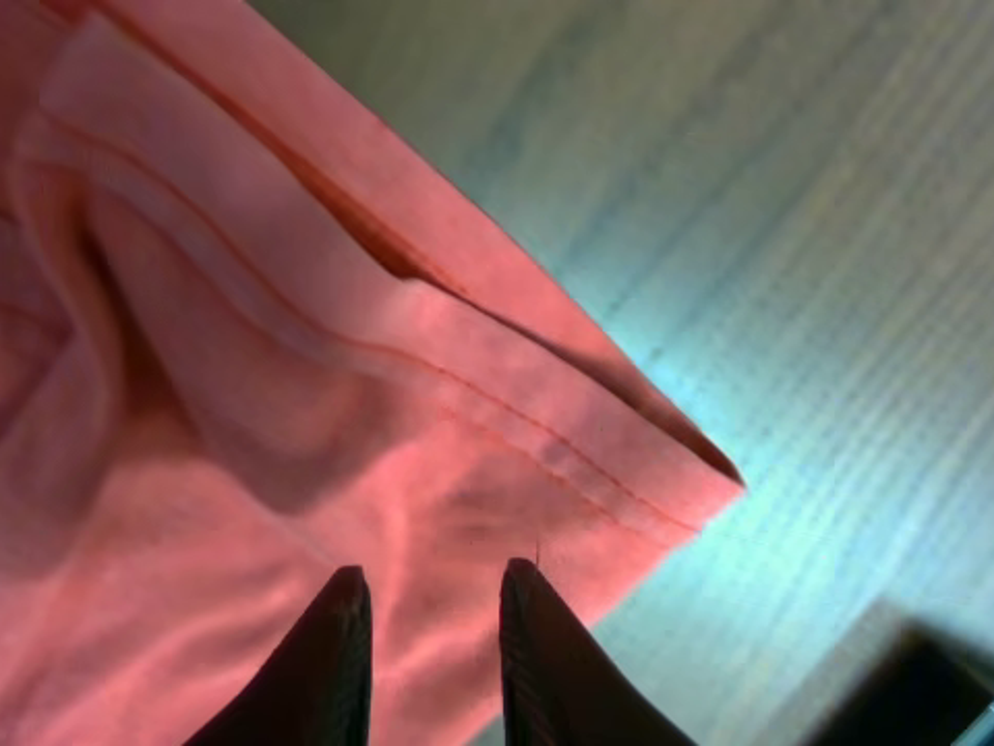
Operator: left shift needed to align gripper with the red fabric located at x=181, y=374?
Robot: yes
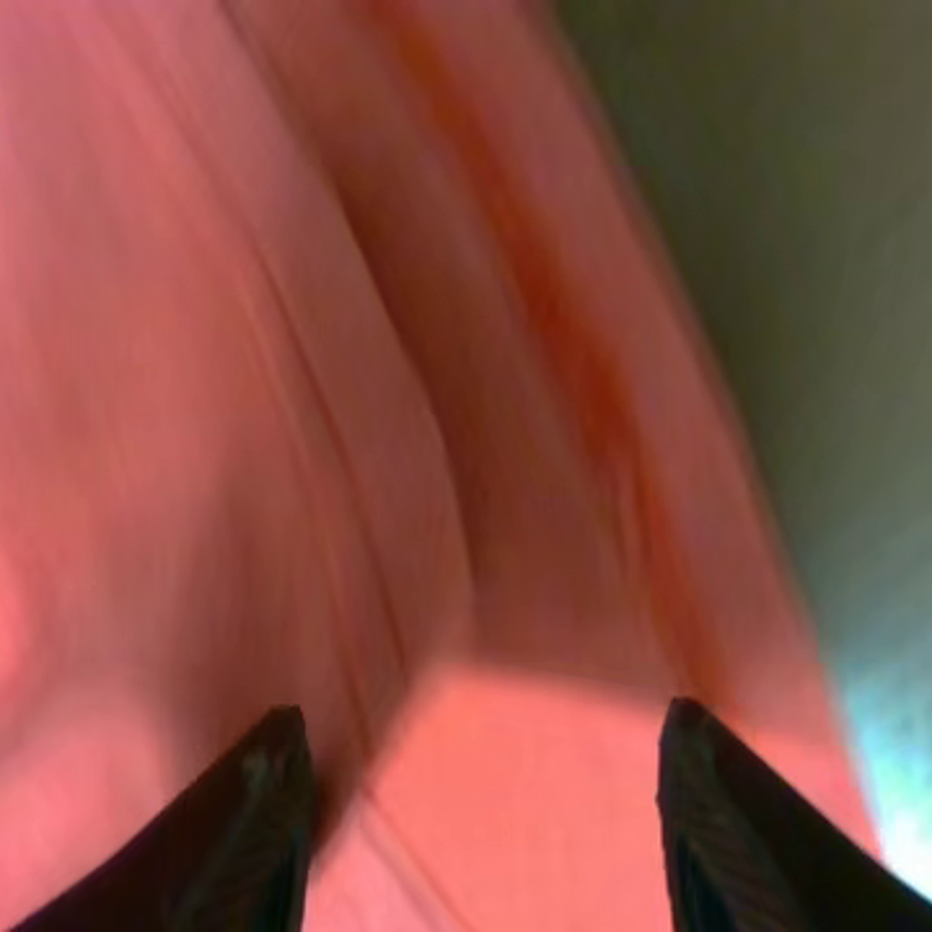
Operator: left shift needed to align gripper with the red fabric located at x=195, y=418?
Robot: yes
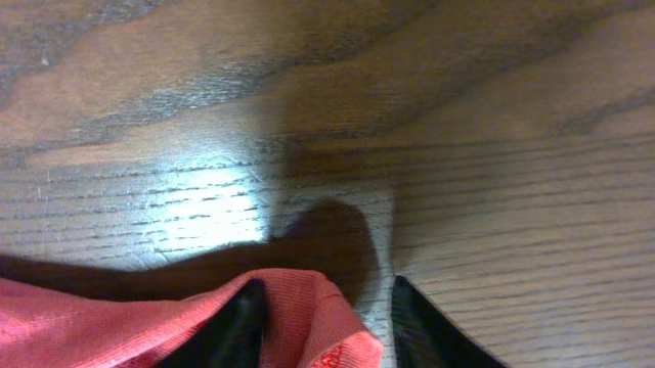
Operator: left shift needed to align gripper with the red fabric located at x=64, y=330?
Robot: yes
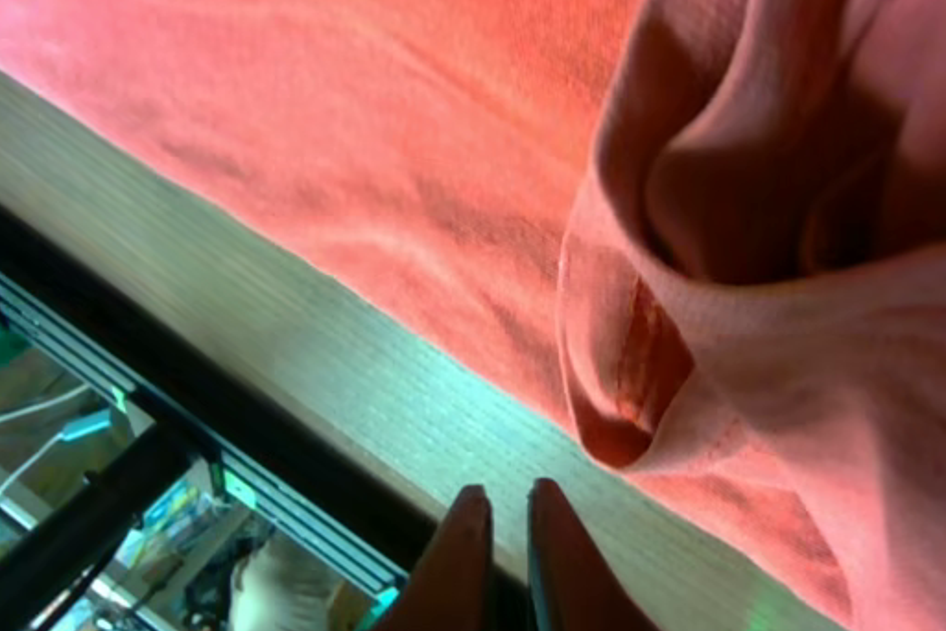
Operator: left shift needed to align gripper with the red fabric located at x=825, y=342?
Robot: no
